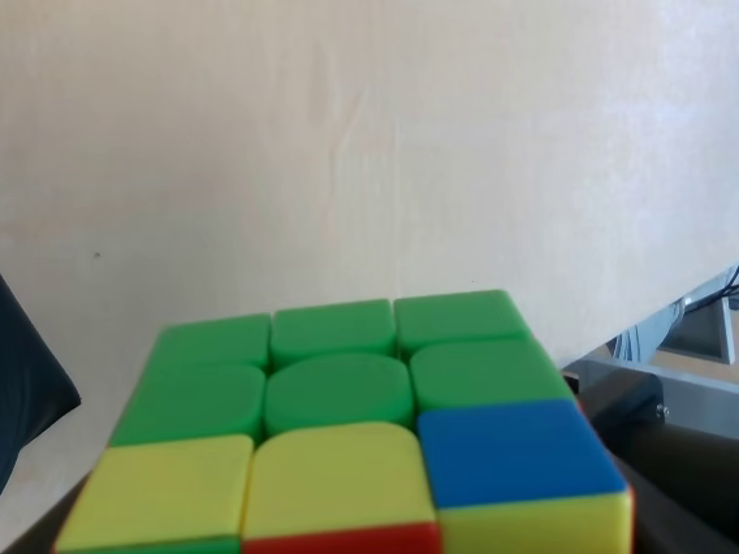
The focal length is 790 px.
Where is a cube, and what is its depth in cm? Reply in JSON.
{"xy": [532, 497], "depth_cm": 7.4}
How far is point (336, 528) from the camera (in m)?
0.07
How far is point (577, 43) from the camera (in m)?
0.52
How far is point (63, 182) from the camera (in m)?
0.32
